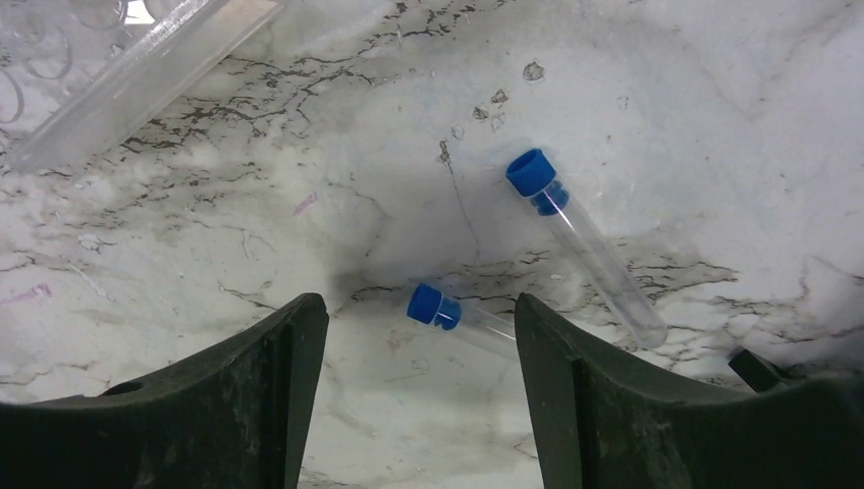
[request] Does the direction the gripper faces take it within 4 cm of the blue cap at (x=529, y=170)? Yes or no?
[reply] No.
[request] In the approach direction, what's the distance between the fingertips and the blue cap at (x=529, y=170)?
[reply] 2.1 cm.
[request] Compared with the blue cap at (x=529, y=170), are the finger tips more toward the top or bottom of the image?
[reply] Bottom.
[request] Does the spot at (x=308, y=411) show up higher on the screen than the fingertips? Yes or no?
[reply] No.
